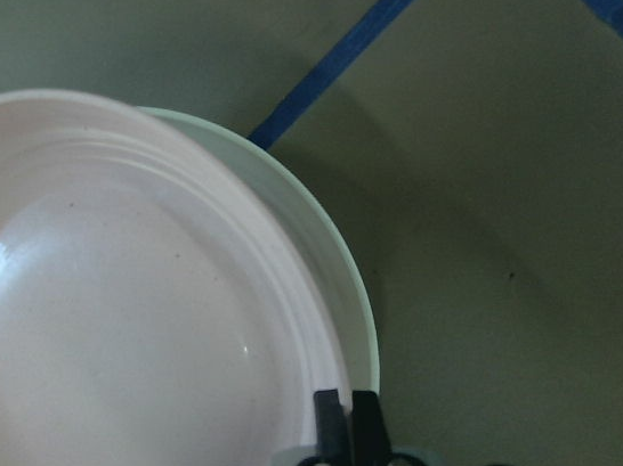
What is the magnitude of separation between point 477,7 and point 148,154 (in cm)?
13.0

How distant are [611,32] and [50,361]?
241 mm

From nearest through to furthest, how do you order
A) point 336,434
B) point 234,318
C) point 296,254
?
point 336,434, point 296,254, point 234,318

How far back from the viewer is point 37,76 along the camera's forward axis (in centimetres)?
23.2

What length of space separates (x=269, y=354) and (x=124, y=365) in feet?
0.192

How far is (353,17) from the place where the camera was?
203 mm

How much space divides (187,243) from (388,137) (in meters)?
0.086

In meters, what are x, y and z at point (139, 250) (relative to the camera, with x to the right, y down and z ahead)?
(-0.063, 0.006, 0.194)

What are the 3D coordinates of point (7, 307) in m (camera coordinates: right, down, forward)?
(-0.120, 0.029, 0.207)

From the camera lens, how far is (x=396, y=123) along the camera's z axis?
0.204 meters

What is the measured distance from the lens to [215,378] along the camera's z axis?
7.52 inches

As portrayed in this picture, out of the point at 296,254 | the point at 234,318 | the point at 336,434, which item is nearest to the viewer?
the point at 336,434

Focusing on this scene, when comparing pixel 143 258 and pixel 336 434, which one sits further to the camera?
pixel 143 258

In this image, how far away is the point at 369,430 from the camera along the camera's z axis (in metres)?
0.133

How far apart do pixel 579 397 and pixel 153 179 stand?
17.7cm

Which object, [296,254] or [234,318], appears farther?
[234,318]

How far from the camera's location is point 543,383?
0.203 metres

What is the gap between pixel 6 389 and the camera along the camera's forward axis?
20.8 cm

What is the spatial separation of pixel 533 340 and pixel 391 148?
3.59 inches

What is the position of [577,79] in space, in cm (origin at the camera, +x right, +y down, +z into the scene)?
(9.6, -5.6, 19.1)

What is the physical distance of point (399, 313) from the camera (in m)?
0.211

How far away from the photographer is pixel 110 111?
0.163 metres
